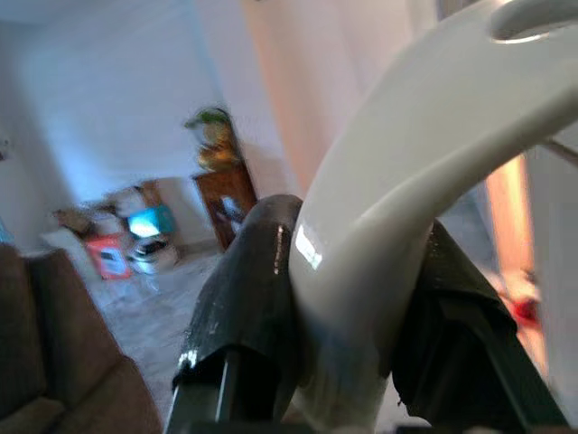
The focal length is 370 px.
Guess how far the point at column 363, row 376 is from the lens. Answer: 65 mm, roughly.
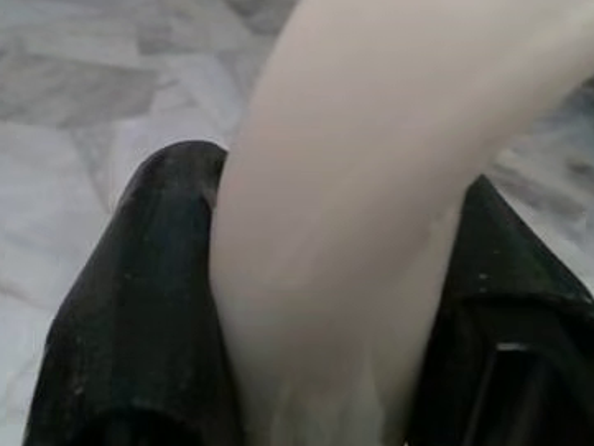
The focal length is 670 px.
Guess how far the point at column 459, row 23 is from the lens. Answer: 66 mm, roughly.
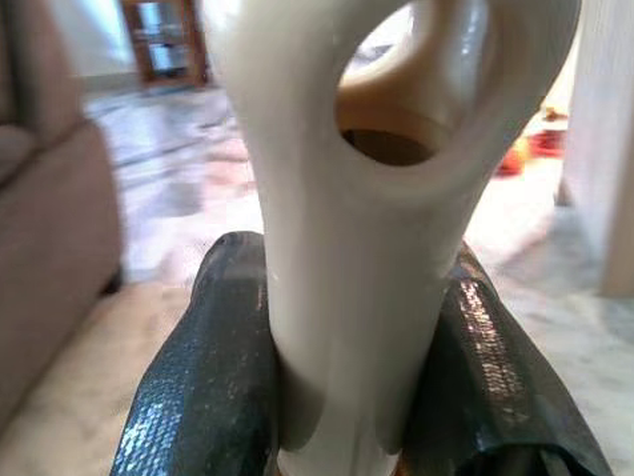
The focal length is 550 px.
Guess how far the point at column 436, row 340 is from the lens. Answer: 75 mm, roughly.
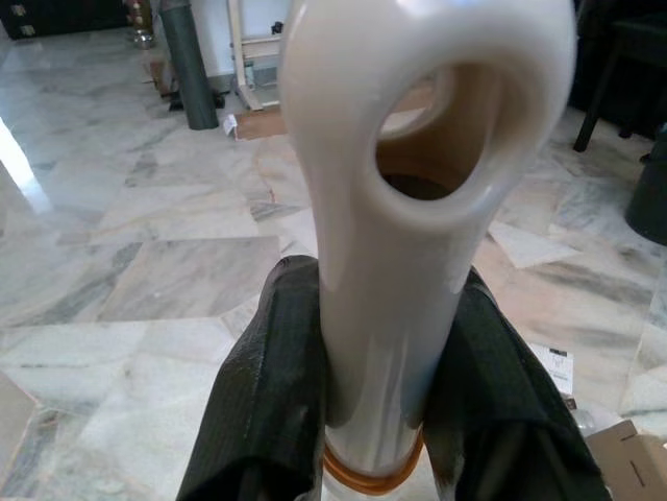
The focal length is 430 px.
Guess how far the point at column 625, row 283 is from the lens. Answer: 1117 mm, roughly.
